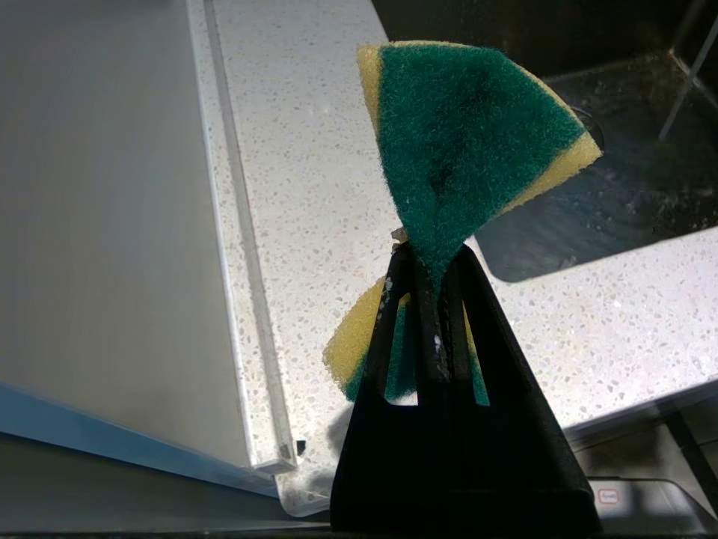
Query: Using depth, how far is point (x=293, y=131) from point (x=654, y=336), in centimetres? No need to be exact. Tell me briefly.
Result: Somewhere around 32 cm.
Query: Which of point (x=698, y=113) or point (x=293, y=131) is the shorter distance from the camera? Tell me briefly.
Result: Looks like point (x=293, y=131).
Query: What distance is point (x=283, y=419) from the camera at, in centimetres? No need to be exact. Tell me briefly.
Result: 29 cm or so.
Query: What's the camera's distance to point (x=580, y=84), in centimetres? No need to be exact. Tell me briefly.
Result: Somewhere near 72 cm.
